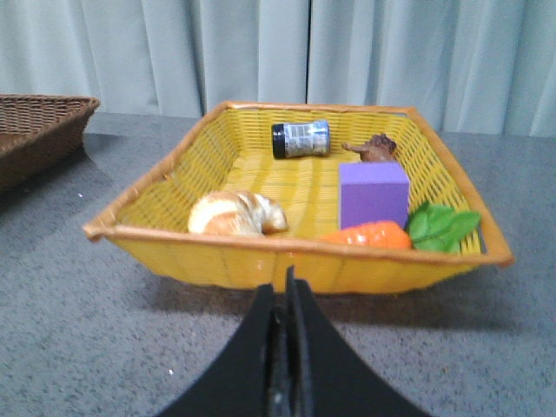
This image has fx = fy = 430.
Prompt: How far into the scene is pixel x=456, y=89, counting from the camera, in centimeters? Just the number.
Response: 72.3

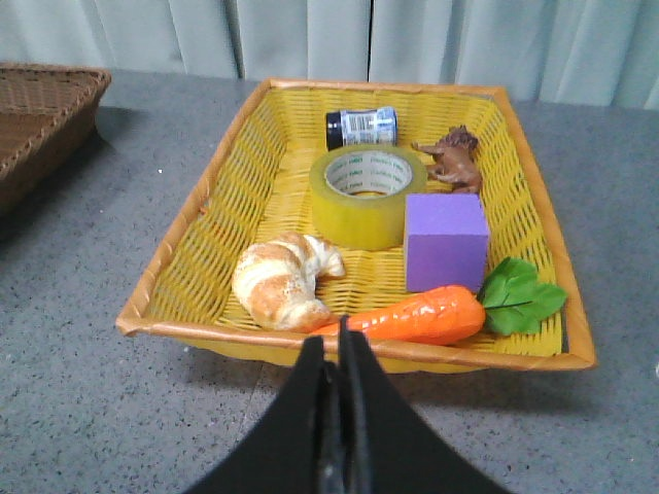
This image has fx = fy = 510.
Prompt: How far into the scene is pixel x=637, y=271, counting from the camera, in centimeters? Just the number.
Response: 45.2

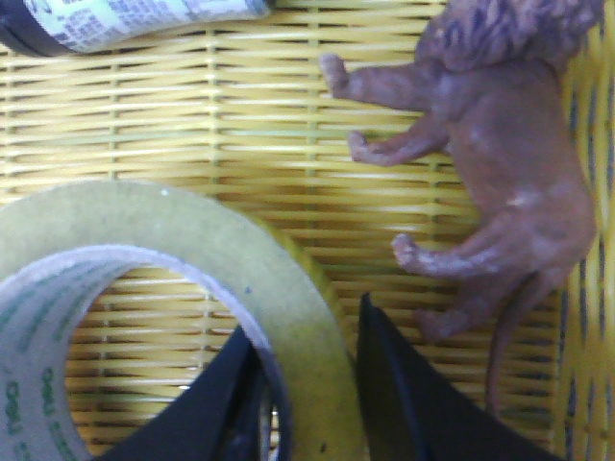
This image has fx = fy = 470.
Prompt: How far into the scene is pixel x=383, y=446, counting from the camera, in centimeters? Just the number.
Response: 8.9

